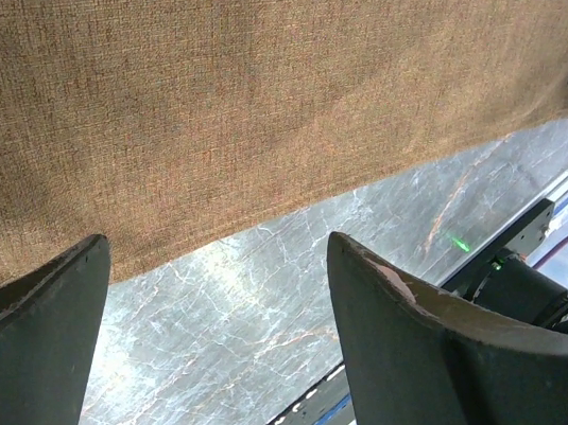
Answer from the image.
how far r the fingers from the cloth @ column 182, row 77
Report lengths in m. Answer in a sentence.
Answer: The distance from the fingertips to the cloth @ column 182, row 77 is 0.063 metres.
